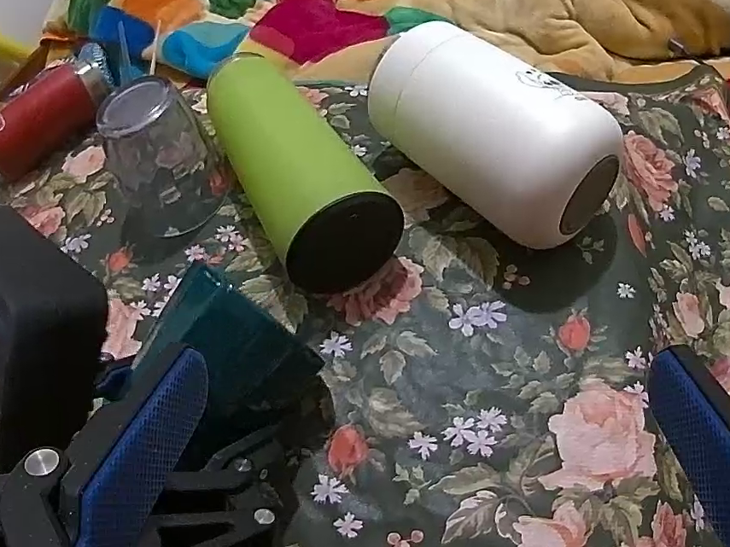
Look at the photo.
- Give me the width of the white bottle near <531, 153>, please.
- 7.7 centimetres
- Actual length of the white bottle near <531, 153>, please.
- 14.3 centimetres
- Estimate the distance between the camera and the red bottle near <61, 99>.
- 36.1 centimetres
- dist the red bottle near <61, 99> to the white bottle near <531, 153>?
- 37.7 centimetres
